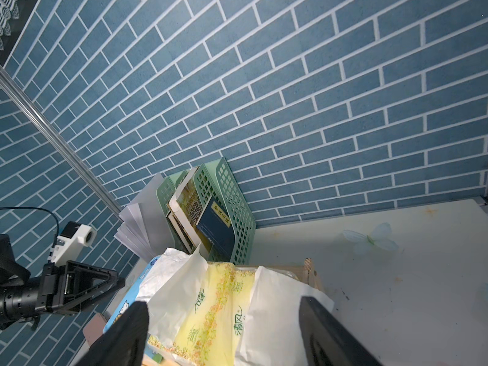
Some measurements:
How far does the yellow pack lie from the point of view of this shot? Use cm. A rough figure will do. Depth: 26 centimeters.
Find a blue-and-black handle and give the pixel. I don't see any blue-and-black handle in this image.
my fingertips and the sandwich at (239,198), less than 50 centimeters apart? I'd need a view that shows the sandwich, and this one doesn't.
